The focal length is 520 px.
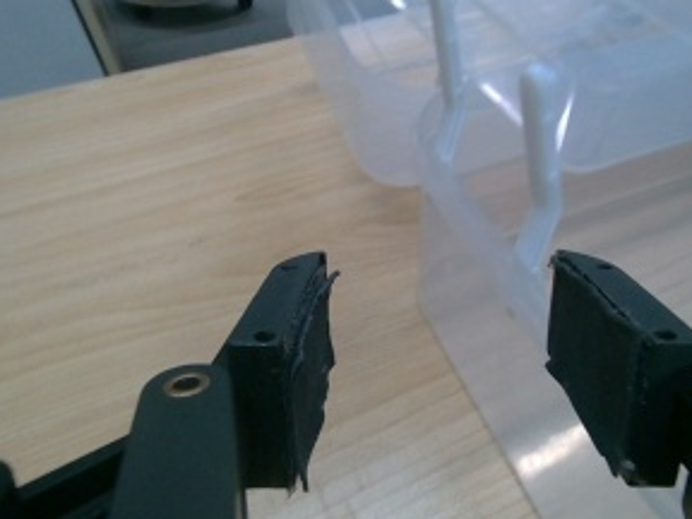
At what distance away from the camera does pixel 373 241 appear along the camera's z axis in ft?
0.986

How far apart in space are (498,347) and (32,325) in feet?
0.768

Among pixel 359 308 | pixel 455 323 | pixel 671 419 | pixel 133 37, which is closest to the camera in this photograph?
pixel 671 419

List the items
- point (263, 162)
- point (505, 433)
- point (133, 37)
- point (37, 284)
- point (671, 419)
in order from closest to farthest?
point (671, 419) → point (505, 433) → point (37, 284) → point (263, 162) → point (133, 37)

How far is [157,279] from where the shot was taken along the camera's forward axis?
11.45 inches

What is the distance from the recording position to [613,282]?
0.085m

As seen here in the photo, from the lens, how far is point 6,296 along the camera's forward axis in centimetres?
28.9

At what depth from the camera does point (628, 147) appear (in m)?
0.150

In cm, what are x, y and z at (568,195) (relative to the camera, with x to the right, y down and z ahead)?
(13.9, -4.0, 31.5)

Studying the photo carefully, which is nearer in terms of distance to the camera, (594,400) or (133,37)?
(594,400)

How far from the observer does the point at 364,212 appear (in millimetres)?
316

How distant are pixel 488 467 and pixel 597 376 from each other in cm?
15.0

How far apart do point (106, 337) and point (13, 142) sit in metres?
0.194

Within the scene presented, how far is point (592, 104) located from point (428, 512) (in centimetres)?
16.2

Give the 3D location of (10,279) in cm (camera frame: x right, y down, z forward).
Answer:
(-18.0, 1.1, 29.6)

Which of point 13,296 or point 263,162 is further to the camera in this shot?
point 263,162

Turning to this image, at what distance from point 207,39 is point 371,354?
1.633 metres

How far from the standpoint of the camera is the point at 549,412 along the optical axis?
226mm

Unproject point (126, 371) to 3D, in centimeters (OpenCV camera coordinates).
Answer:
(-10.4, 5.3, 25.6)

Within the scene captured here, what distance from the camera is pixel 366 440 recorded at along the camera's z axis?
226 millimetres

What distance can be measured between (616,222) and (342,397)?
193 millimetres

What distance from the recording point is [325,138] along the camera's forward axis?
366 mm

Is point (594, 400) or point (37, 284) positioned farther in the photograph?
point (37, 284)
